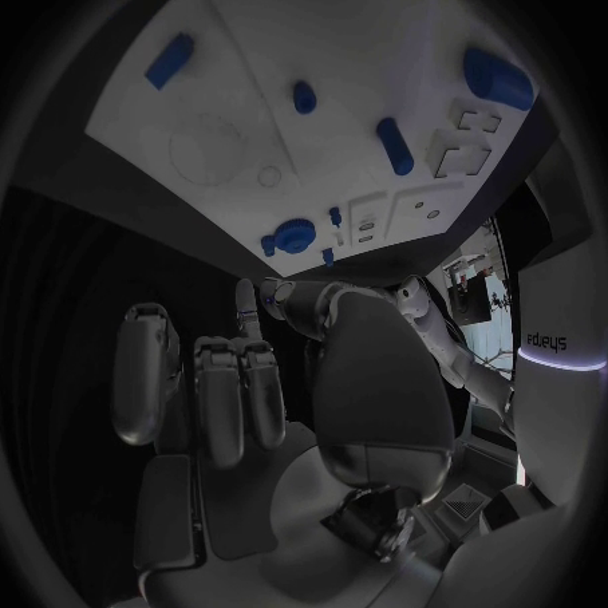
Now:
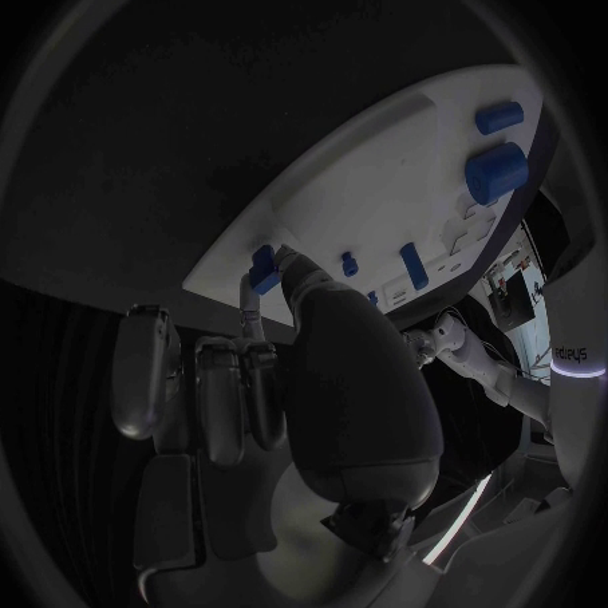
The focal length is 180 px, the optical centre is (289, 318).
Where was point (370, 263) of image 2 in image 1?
[339, 131]
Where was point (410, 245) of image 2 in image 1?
[390, 121]
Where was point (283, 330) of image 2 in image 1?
[223, 244]
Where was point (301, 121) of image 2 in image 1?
out of view
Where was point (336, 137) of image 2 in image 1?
out of view
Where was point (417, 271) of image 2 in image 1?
[398, 148]
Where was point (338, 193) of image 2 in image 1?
out of view
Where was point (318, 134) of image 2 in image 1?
out of view
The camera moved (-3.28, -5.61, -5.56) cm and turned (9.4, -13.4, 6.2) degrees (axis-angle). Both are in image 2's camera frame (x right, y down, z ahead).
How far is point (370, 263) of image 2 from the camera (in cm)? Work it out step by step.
In image 1: (339, 131)
Lens distortion: too large to triangulate
Depth ≈ 16.9 cm
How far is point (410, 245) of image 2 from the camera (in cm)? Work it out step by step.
In image 1: (390, 121)
Lens distortion: too large to triangulate
Depth ≈ 15.1 cm
